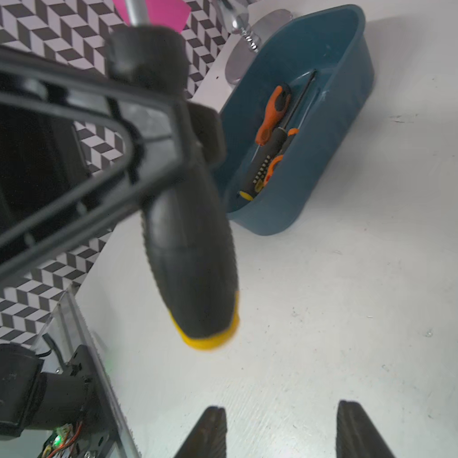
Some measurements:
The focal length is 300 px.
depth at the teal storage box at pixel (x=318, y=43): 36.1 cm.
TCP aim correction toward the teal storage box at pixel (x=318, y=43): 6.4 cm right, then 12.4 cm up.
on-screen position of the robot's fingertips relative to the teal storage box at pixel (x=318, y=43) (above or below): Below.
